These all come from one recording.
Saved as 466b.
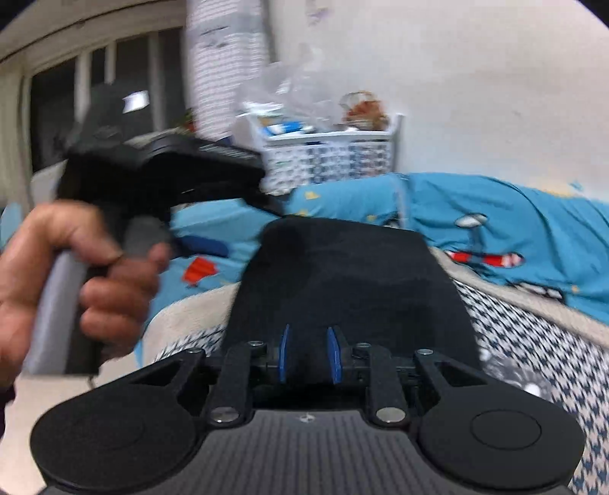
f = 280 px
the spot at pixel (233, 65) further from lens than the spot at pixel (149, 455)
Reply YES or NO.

YES

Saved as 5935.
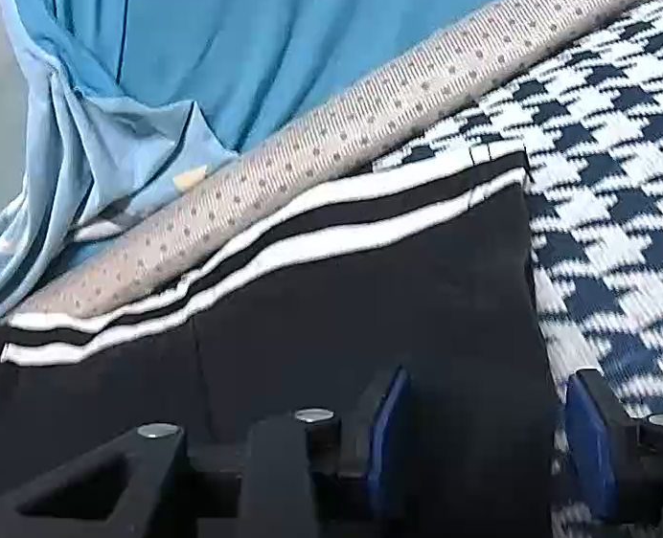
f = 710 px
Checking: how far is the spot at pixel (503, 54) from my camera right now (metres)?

approx. 0.283 metres

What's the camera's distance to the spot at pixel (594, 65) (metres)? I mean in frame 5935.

approx. 0.250 metres

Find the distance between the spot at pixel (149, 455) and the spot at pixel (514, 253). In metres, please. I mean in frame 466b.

approx. 0.533 metres

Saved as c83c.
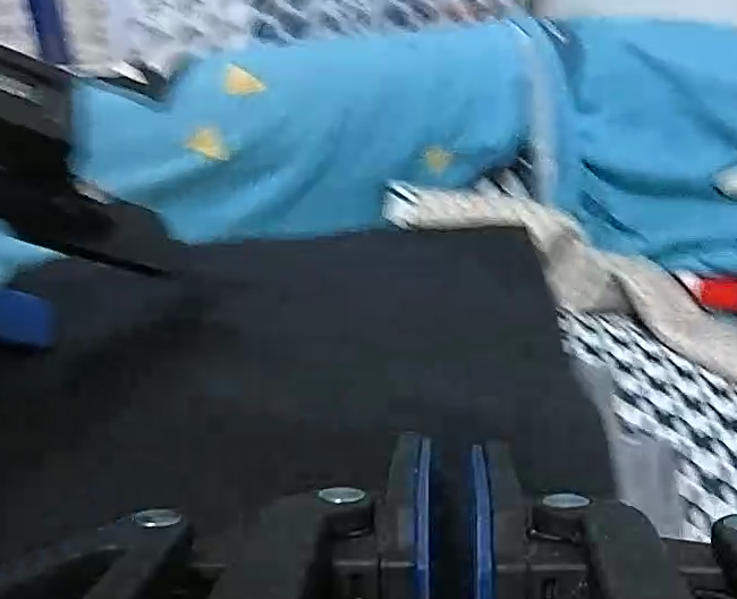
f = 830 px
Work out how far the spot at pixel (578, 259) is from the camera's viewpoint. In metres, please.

approx. 0.539 metres

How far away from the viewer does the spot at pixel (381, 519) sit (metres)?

approx. 0.104 metres

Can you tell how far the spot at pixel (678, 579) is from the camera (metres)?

approx. 0.077 metres

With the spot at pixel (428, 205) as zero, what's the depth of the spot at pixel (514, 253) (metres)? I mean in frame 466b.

approx. -0.164 metres

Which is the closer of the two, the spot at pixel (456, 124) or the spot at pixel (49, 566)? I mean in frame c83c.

the spot at pixel (49, 566)

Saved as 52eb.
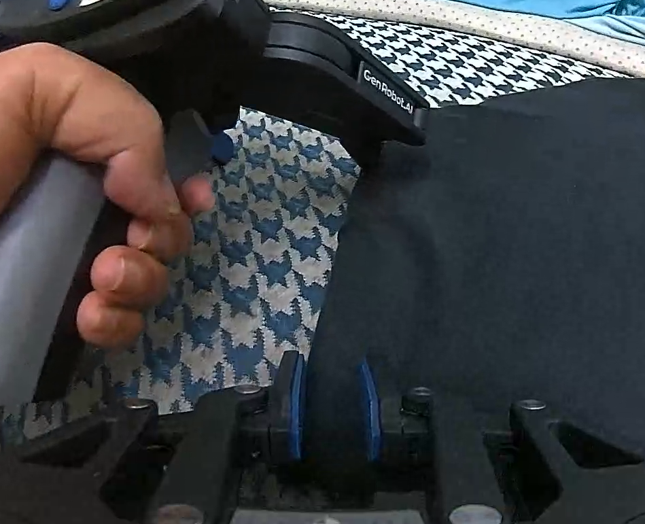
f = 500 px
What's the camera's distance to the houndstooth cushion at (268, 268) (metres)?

approx. 0.234 metres

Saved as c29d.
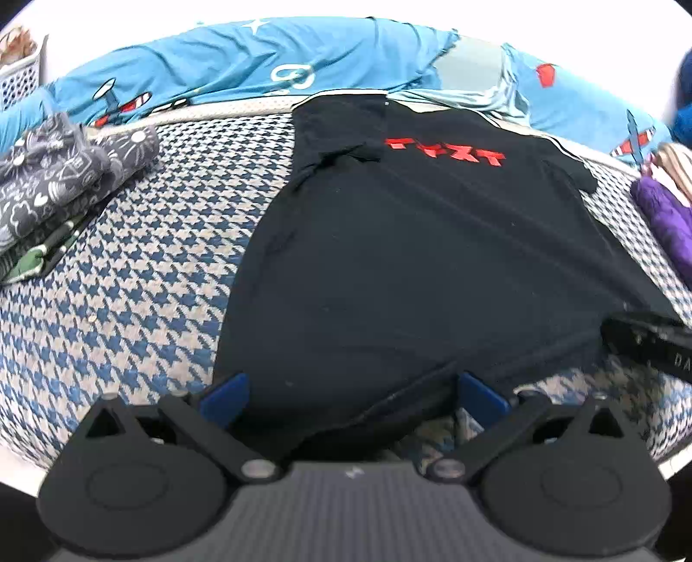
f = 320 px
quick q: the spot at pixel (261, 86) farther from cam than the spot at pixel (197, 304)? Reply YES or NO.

YES

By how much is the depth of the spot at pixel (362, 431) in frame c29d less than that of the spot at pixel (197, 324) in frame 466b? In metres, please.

0.261 metres

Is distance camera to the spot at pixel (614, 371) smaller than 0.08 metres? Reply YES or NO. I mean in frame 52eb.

NO

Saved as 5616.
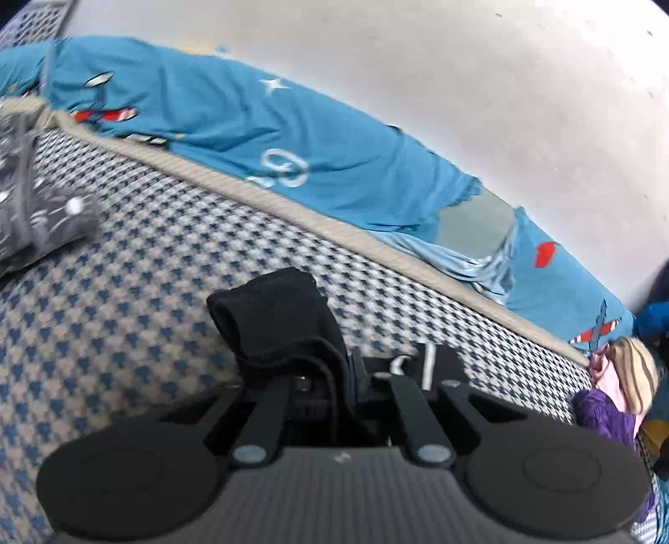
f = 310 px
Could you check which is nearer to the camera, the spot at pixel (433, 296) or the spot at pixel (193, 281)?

the spot at pixel (193, 281)

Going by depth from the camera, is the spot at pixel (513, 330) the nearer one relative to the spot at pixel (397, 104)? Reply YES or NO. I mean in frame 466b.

YES

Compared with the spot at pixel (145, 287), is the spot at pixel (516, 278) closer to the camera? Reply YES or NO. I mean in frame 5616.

NO

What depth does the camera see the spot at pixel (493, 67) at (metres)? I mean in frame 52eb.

approx. 0.367 metres

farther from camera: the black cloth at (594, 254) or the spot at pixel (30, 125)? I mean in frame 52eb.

the black cloth at (594, 254)

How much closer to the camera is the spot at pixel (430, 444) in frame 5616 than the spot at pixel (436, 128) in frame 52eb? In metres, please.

0.186 metres

